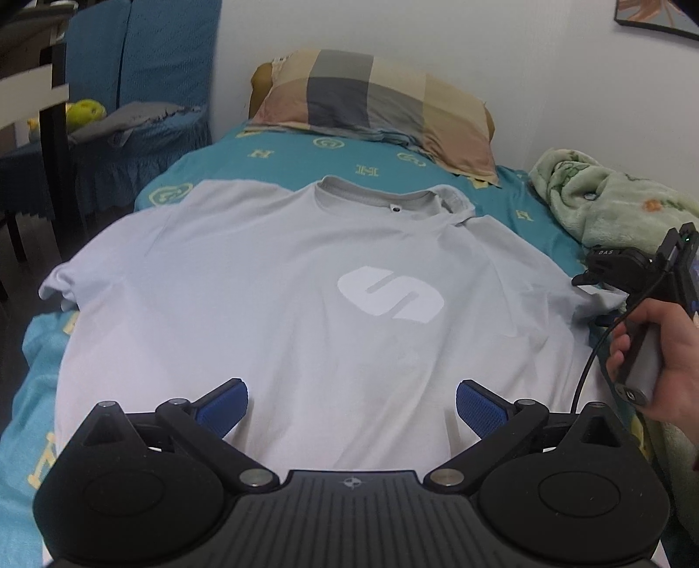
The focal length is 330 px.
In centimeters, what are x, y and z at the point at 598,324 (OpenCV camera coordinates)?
(31.1, 2.2, 32.9)

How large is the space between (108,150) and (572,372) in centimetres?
105.4

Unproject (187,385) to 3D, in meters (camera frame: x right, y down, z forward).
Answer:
(-0.104, 0.049, 0.185)

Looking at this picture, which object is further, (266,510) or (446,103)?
(446,103)

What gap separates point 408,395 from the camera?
0.199 meters

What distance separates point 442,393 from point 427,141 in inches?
32.19

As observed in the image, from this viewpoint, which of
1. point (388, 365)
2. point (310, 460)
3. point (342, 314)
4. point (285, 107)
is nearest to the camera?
point (310, 460)

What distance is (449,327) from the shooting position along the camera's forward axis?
24.9 cm

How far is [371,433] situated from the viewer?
176mm

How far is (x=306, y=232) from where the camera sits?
337mm

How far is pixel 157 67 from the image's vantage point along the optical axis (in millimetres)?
762

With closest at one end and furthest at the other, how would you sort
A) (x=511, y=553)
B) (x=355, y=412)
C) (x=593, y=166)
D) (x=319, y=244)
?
(x=511, y=553) → (x=355, y=412) → (x=319, y=244) → (x=593, y=166)

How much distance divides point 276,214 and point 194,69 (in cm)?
98.8

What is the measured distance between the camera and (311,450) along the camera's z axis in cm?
16.5

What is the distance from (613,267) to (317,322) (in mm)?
313

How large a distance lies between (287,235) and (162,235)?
0.130 metres

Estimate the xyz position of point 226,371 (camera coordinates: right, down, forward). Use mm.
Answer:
(-82, 42, 200)

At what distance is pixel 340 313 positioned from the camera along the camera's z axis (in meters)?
0.255

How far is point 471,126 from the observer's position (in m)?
0.844

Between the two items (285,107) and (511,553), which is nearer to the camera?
(511,553)

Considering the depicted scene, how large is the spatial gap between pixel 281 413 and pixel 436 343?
121mm

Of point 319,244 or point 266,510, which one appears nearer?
point 266,510

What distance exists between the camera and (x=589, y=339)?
1.037 feet
